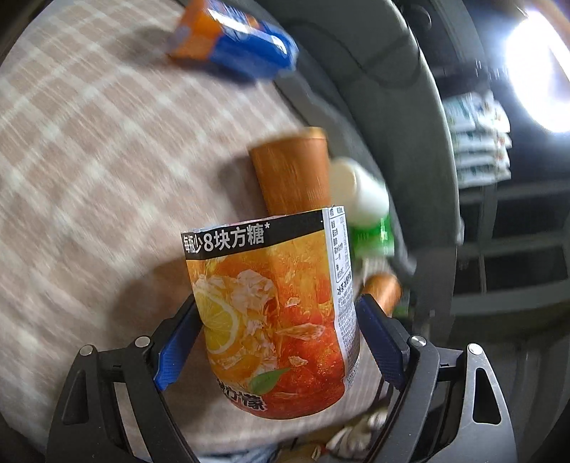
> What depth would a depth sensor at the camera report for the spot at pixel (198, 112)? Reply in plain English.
The spot at pixel (198, 112) sits 15.2 centimeters from the camera.
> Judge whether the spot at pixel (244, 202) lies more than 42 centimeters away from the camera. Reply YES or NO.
NO
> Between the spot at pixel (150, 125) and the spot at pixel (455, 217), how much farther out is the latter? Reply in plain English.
The difference in camera distance, the spot at pixel (455, 217) minus the spot at pixel (150, 125), is 26.6 centimeters.
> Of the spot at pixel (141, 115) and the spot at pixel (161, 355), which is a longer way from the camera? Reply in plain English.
Of the spot at pixel (141, 115) and the spot at pixel (161, 355), the one sitting further away is the spot at pixel (141, 115).
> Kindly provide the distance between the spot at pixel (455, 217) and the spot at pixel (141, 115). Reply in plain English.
distance from the spot at pixel (455, 217) to the spot at pixel (141, 115) is roughly 55.8 centimeters
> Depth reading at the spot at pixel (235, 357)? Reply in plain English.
Seen from the camera, the spot at pixel (235, 357) lies at a depth of 7.8 centimeters.
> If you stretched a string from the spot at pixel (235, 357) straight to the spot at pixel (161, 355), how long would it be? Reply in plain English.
The spot at pixel (161, 355) lies at a distance from the spot at pixel (235, 357) of about 3.0 centimeters.
